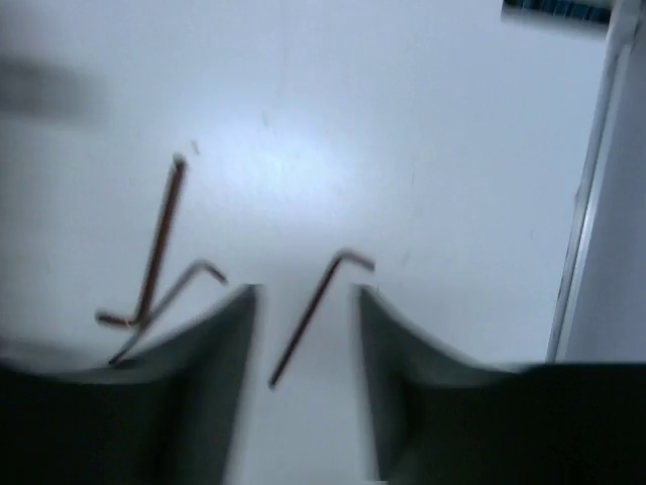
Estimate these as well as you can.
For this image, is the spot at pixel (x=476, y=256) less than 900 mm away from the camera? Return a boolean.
true
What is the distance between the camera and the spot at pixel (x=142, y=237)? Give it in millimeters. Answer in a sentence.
The depth is 389 mm.
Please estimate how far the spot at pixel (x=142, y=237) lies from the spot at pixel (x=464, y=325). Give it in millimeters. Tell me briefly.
Roughly 337 mm.
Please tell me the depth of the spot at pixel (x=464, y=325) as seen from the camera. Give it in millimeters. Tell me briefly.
406 mm, roughly.
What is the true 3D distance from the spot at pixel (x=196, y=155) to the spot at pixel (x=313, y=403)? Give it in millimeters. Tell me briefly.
roughly 277 mm
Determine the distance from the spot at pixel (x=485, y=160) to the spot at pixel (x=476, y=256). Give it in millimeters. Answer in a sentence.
I'd say 96 mm.
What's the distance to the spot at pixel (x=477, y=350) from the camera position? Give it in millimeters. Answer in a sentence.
It's about 409 mm away.
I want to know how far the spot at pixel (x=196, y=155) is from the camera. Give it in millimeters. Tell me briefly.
Close to 383 mm.
